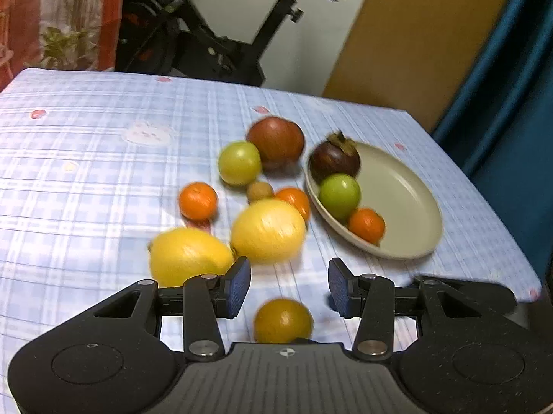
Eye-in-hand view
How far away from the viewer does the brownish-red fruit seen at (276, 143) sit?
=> 0.312 meters
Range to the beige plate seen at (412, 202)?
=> 0.386 meters
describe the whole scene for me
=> A black two-jaw gripper is reaching over a table with a light blue and white checkered cloth. Several round fruits and two yellow lemon-like ones sit on the cloth, and a pale plate on the right holds a dark, a green and an orange fruit. Behind the table there's some black equipment, a brown panel and a blue curtain.
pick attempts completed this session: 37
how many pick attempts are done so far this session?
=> 37 pick attempts
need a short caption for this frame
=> Gripper over assorted fruit on a checkered tablecloth
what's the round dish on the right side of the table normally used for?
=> It's a plate, used for holding or serving food.
